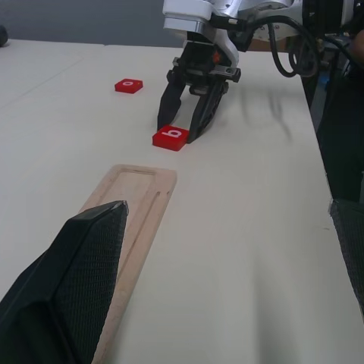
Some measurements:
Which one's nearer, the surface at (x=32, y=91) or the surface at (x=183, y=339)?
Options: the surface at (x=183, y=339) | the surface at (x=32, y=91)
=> the surface at (x=183, y=339)
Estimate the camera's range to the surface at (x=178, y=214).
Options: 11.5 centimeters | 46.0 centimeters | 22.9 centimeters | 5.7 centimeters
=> 22.9 centimeters
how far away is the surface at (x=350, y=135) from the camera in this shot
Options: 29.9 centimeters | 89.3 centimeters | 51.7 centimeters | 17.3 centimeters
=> 89.3 centimeters
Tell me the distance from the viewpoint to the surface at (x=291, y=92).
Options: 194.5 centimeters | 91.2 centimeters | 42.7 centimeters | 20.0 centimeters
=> 42.7 centimeters
